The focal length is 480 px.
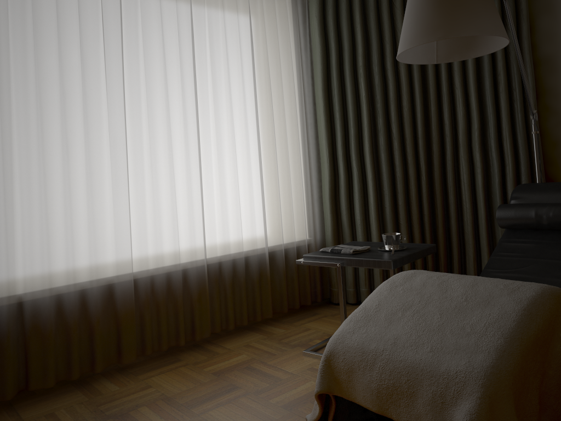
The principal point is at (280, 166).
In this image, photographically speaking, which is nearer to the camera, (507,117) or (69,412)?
(69,412)

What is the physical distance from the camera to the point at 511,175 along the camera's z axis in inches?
131

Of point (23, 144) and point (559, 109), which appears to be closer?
point (23, 144)

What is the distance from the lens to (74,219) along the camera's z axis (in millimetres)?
2383

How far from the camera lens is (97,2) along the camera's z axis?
2529 millimetres

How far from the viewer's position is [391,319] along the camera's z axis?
1661mm

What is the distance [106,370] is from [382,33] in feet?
8.99

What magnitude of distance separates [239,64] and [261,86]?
0.21 meters

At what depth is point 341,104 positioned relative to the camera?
11.2 ft

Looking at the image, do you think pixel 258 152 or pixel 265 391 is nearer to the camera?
pixel 265 391

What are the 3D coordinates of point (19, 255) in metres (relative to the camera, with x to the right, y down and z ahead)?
(-1.21, 0.41, 2.25)

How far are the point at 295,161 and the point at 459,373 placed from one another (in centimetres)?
216

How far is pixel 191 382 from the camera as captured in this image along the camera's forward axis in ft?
7.47

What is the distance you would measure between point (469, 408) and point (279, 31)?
2674mm

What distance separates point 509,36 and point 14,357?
351 cm

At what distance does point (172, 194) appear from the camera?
8.87 feet

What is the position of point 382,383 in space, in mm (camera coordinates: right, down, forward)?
(312, 664, 1486)

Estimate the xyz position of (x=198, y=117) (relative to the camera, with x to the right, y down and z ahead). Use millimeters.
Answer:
(-488, -295, 2864)

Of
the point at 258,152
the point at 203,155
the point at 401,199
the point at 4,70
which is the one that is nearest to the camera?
the point at 4,70

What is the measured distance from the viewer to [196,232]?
110 inches

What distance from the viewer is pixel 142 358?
8.67 feet

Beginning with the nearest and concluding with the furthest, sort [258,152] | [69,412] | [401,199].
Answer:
[69,412]
[258,152]
[401,199]

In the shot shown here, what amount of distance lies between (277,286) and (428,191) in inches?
49.1
